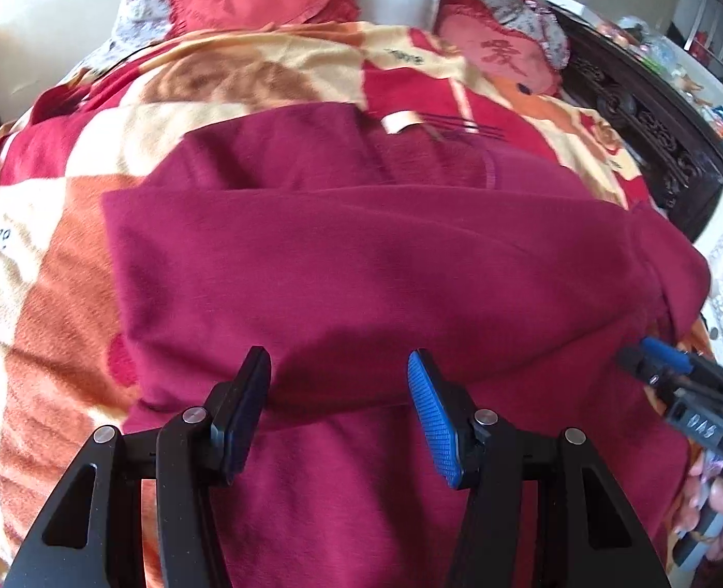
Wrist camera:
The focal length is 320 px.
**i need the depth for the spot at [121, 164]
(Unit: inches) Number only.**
6.2

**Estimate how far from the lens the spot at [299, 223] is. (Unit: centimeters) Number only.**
14.9

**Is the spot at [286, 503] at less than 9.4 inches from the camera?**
Yes.

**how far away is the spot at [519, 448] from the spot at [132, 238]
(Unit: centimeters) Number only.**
17.9

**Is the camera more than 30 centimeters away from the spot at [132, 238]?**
No.

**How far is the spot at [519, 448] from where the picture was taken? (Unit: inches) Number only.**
2.6

